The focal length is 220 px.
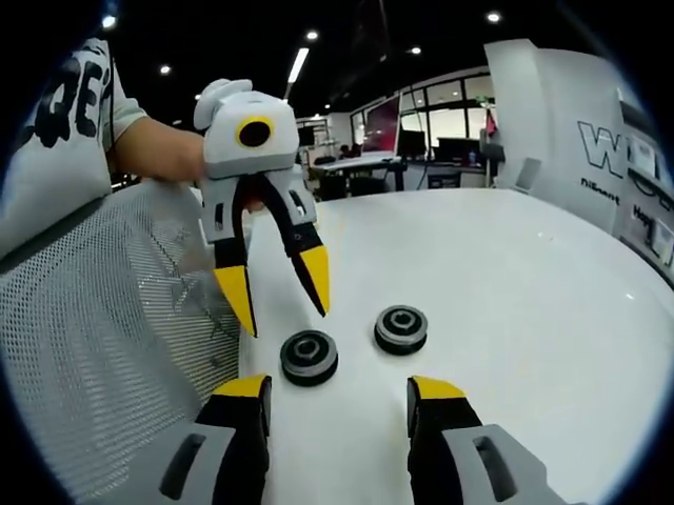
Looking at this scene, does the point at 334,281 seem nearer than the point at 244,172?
No

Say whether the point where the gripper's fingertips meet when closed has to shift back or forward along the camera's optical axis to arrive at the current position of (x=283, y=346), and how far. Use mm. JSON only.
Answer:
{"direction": "forward", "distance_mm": 33}

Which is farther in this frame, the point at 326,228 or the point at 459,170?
the point at 459,170

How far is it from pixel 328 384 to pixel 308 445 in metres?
0.049

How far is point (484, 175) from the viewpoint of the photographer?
1854mm

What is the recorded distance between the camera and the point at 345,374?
15.1 centimetres

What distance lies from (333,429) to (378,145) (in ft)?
2.809

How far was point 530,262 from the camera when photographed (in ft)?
0.824

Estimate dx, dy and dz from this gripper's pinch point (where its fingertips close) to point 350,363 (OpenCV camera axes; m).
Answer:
(0.004, 0.012, 0.034)

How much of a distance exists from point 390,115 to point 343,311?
0.740 metres

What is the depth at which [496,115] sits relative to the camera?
4.887ft

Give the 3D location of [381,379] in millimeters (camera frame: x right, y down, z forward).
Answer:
(30, 80, 143)

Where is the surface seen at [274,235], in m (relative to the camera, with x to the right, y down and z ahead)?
(-0.128, -0.064, 0.424)

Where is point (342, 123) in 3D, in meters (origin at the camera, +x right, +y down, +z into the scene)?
(0.075, -3.170, 4.167)

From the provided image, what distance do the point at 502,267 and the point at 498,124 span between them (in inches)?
96.06

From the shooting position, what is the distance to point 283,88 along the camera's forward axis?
2953 mm

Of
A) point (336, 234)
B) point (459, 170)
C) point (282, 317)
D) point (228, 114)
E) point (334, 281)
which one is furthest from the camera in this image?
point (459, 170)

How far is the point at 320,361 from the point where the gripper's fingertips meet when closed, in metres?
0.025

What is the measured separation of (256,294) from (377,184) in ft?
7.165

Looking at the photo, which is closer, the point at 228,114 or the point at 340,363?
the point at 228,114

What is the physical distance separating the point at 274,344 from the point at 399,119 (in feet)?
2.388

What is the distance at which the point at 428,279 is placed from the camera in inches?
9.66

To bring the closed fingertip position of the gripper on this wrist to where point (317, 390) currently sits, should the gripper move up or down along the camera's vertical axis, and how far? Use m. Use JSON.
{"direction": "down", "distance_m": 0.025}

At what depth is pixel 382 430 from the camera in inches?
4.29

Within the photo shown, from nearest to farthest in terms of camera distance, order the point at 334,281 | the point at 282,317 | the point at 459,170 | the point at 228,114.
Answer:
the point at 228,114 → the point at 282,317 → the point at 334,281 → the point at 459,170

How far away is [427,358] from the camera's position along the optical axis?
154 mm

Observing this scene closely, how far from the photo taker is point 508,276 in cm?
23.0
